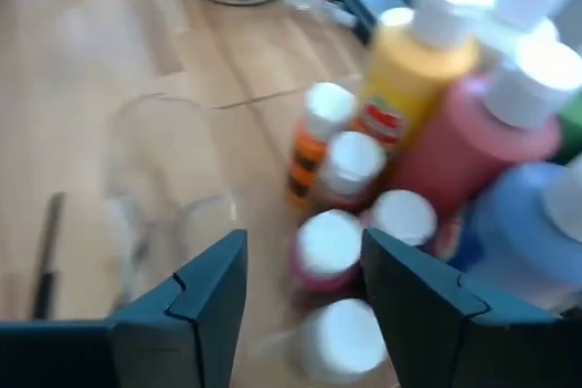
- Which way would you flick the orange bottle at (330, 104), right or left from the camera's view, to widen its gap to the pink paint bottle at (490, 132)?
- left
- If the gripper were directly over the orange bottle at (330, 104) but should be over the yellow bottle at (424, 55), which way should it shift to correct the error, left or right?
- right
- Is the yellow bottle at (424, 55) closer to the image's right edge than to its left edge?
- yes
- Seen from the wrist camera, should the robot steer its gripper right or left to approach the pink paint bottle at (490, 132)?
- right
